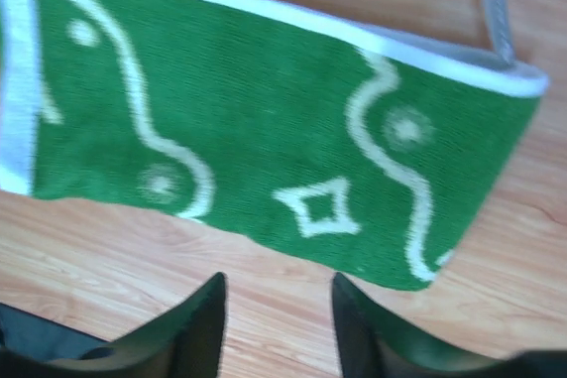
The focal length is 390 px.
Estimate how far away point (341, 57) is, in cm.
14.9
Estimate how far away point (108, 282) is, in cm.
31.1
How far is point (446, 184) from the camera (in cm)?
16.3
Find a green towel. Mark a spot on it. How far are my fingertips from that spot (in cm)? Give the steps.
Where the fingertips would meet: at (279, 282), depth ≈ 14.9 cm
Green towel: at (342, 142), depth ≈ 17.3 cm
Forward = object depth − fingertip depth = 17.3 − 14.9 = 2.4 cm
Right of the fingertips ≈ 2.8 cm
Down from the fingertips ≈ -6.0 cm
Total distance = √(forward² + right² + down²) = √(2.4² + 2.8² + (-6.0)²) = 7.0 cm
